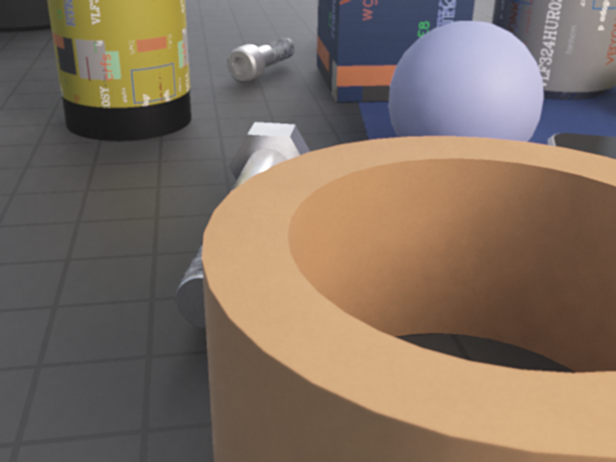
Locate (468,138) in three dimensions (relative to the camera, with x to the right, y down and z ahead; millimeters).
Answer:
(39, -23, 172)

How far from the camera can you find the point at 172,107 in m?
0.308

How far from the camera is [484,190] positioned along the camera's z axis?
0.533 ft

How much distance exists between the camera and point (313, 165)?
15.4 cm

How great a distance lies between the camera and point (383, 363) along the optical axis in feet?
0.306

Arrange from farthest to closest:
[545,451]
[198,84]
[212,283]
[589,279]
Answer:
[198,84], [589,279], [212,283], [545,451]

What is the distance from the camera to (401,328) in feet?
0.588

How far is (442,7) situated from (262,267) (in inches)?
10.27

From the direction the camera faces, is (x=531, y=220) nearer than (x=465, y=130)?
Yes

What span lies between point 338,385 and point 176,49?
240mm

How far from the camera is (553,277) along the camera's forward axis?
164 mm

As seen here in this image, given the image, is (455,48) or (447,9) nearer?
(455,48)

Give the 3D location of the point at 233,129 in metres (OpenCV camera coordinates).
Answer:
(-0.034, -0.046, 0.318)

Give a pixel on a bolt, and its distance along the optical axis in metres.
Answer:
[255,59], 0.378 metres

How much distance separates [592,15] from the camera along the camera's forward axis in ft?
1.119

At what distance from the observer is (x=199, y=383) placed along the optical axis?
0.533 ft

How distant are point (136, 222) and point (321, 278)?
0.100 m

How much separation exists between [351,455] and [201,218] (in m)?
0.157
